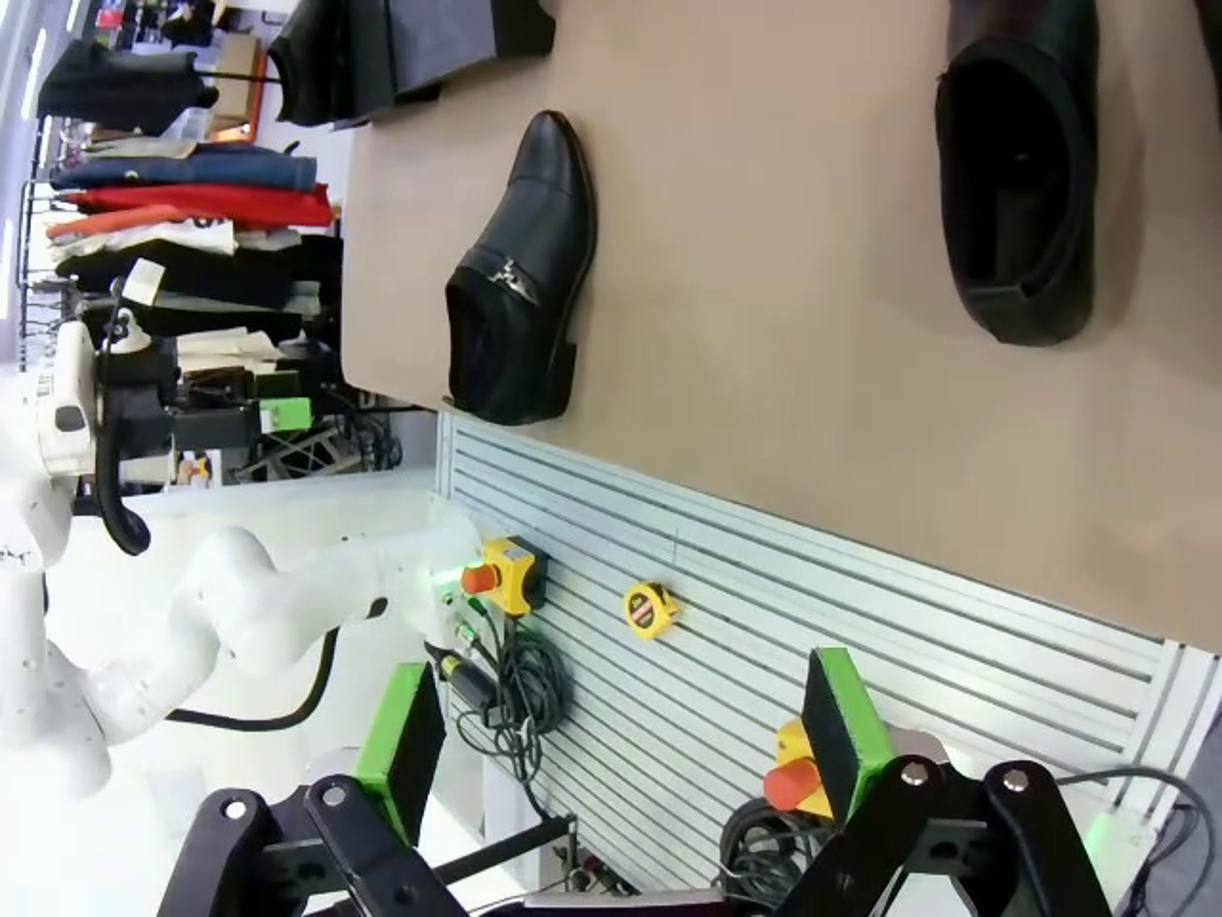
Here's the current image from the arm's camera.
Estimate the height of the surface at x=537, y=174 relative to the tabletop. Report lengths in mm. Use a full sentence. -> The surface at x=537, y=174 is 40 mm above the tabletop.
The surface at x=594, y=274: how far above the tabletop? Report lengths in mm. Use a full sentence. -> The surface at x=594, y=274 is 0 mm above the tabletop.
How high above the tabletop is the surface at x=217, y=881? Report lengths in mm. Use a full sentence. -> The surface at x=217, y=881 is 379 mm above the tabletop.
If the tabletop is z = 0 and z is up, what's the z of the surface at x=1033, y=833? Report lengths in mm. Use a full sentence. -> Measured up from the tabletop, the surface at x=1033, y=833 is at 289 mm.
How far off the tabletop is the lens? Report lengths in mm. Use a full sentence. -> The lens's height over the tabletop is 381 mm.
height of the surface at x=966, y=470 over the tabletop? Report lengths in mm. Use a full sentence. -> Measured up from the tabletop, the surface at x=966, y=470 is at 0 mm.
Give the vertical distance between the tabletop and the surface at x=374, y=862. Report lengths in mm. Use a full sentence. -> The surface at x=374, y=862 is 358 mm above the tabletop.
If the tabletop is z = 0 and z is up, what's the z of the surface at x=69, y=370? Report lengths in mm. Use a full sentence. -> Relative to the tabletop, the height of the surface at x=69, y=370 is 405 mm.
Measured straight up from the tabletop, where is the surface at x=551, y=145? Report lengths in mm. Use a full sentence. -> The surface at x=551, y=145 is 34 mm above the tabletop.
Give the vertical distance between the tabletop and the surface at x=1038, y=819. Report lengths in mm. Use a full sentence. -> Relative to the tabletop, the height of the surface at x=1038, y=819 is 286 mm.
